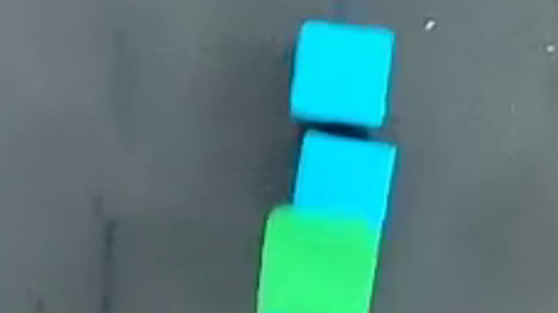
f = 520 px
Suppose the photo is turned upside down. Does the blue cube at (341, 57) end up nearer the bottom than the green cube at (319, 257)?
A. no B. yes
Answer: B
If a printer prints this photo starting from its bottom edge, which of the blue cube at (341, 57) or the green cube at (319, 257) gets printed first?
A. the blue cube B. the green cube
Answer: B
